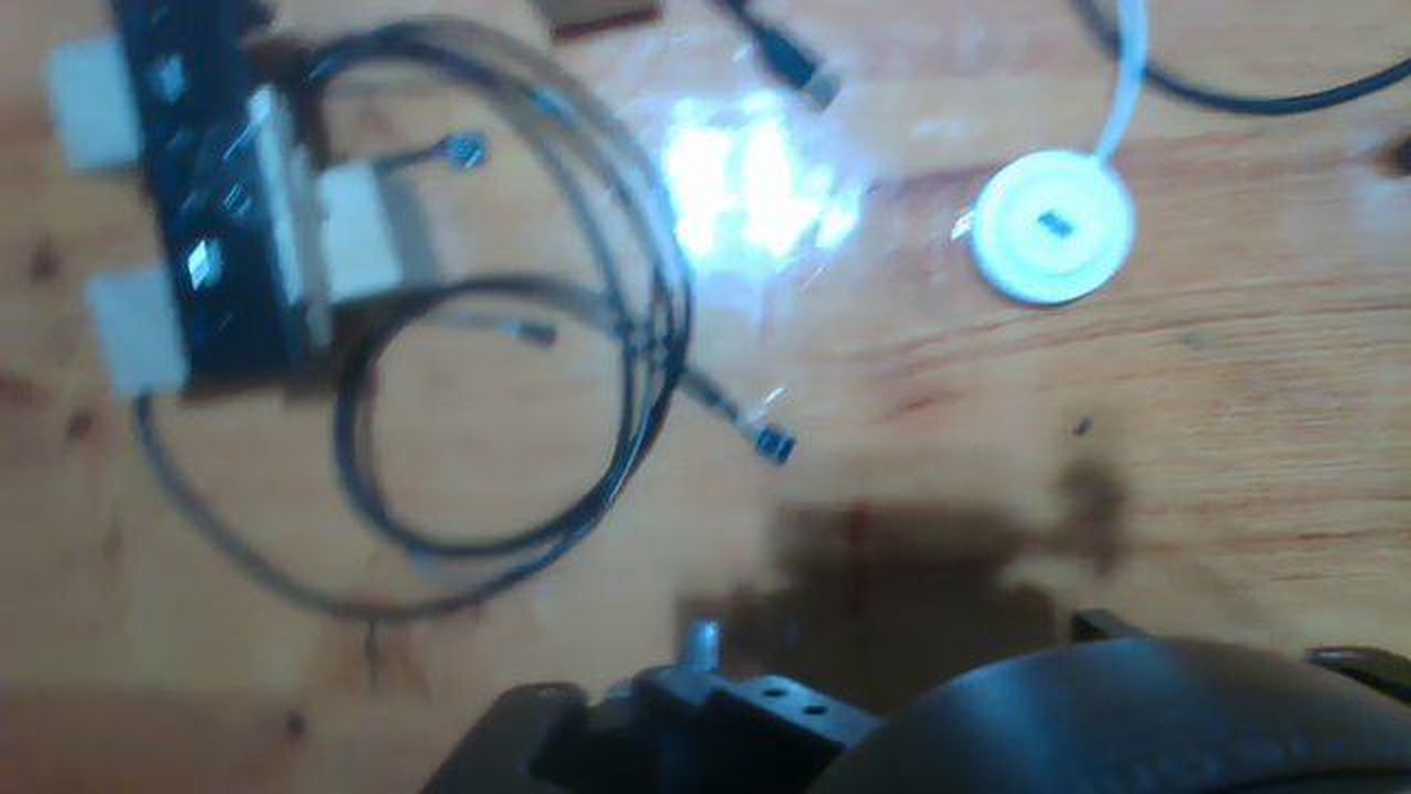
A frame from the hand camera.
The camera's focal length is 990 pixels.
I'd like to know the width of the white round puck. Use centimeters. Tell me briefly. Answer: The span of the white round puck from edge to edge is 6 cm.
